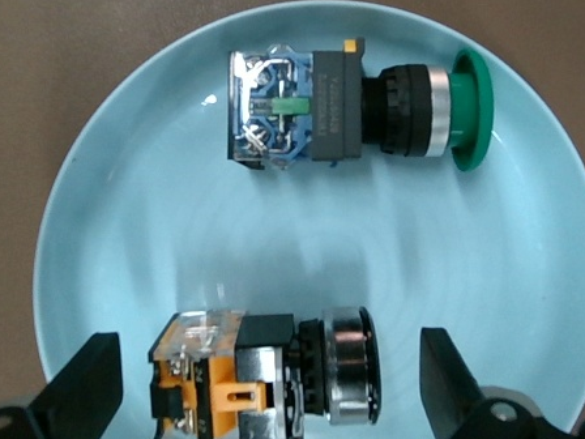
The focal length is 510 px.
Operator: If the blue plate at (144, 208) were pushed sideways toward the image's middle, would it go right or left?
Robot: right
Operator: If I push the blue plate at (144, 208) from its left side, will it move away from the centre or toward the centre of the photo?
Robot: toward the centre
